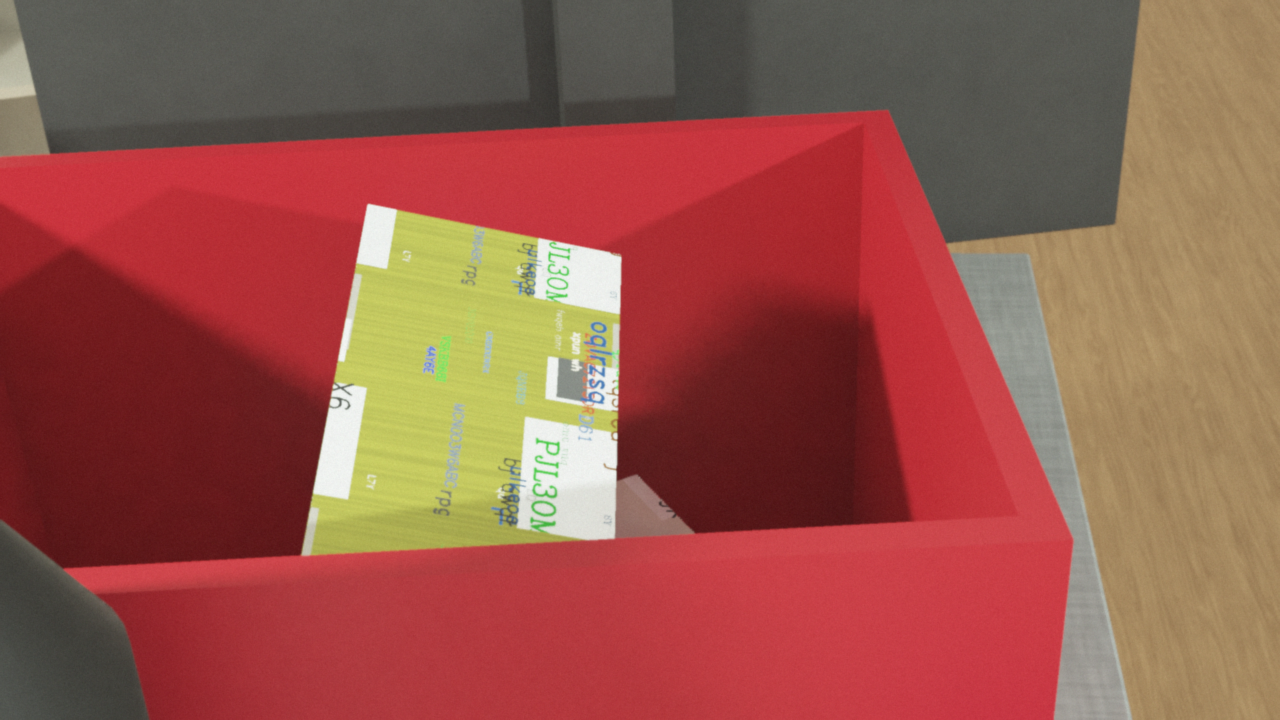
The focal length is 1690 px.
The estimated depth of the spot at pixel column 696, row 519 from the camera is 792mm.
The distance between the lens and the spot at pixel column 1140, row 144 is 3139mm.
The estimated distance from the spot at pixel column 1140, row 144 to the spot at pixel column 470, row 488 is 2830mm.
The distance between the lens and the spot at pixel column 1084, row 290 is 2663mm.
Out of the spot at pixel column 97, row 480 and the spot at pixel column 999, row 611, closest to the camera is the spot at pixel column 999, row 611.
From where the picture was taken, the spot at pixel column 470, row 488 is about 523mm away.
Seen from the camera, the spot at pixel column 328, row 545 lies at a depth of 494mm.
